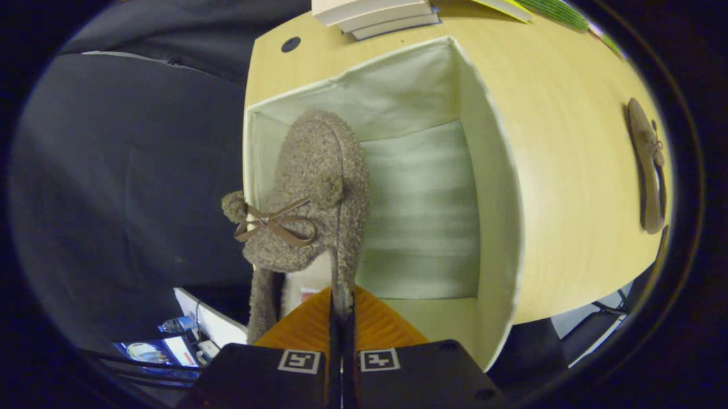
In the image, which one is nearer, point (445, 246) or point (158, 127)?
point (445, 246)

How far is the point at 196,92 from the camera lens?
522 millimetres

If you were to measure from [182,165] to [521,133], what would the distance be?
888 mm

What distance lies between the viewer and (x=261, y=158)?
0.213m

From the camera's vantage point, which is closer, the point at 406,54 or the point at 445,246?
the point at 406,54

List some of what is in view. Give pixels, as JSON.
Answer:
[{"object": "woolly grey-brown shoe", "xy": [312, 187]}, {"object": "open white storage box", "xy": [500, 221]}, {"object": "wooden table", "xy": [570, 152]}]

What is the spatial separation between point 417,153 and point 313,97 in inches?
6.22

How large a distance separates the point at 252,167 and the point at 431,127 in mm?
229

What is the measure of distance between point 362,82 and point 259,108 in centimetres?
10.8

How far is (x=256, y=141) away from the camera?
0.676 ft

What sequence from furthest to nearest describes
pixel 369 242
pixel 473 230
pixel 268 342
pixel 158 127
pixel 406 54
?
pixel 158 127 → pixel 369 242 → pixel 473 230 → pixel 406 54 → pixel 268 342

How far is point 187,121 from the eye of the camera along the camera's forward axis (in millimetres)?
532

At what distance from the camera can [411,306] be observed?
27.2 centimetres

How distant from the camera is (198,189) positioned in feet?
2.099

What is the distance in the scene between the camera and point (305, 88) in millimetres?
167

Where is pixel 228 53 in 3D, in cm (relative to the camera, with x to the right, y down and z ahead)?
(-43.7, -58.7, 47.2)

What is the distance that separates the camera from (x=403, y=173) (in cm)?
29.0

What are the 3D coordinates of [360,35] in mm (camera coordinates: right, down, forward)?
(7, -353, 296)
